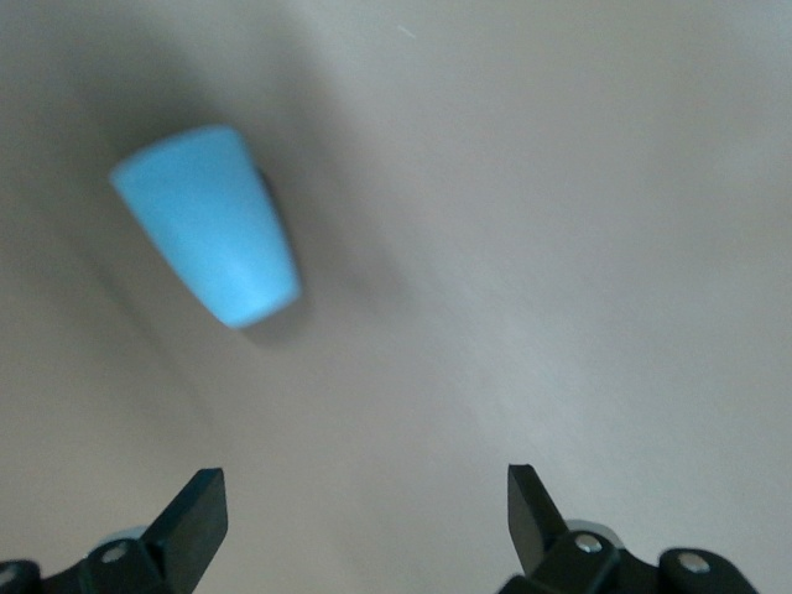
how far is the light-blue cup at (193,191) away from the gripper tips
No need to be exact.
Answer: 18 cm
